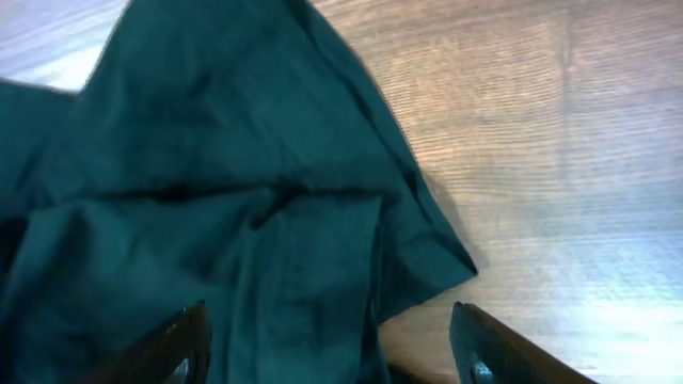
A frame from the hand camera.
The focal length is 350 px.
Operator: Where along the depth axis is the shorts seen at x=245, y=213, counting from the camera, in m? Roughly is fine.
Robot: roughly 0.23 metres
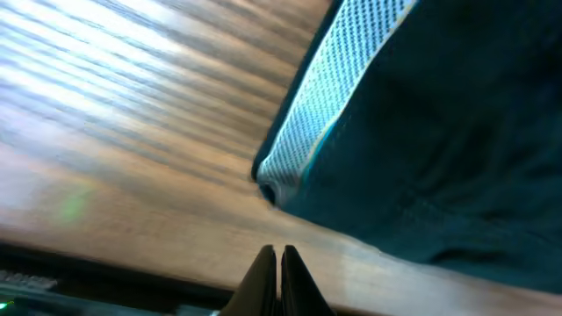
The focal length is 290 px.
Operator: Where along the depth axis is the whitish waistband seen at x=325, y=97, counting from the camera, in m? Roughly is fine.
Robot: roughly 0.10 metres
